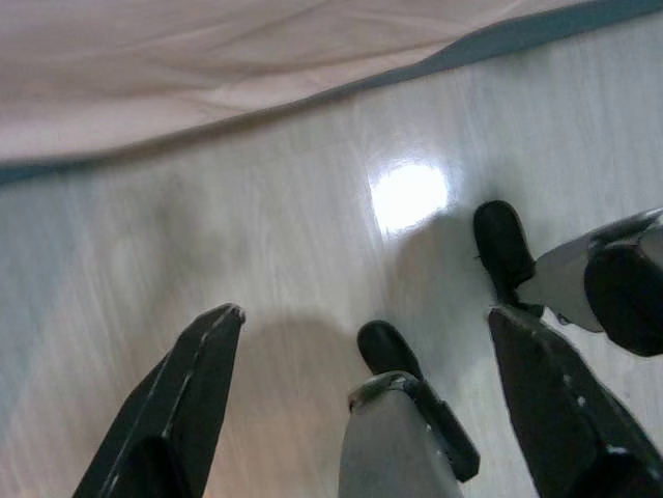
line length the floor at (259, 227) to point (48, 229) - 30.3 centimetres
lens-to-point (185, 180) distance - 60.7 centimetres
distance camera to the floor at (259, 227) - 62.0 centimetres
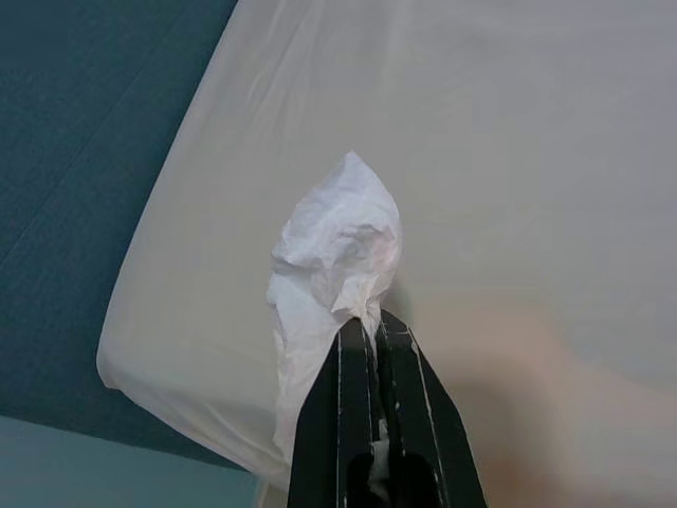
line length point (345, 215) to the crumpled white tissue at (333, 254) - 1.2 centimetres
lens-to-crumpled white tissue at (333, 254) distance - 11.6 centimetres
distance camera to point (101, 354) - 27.6 centimetres
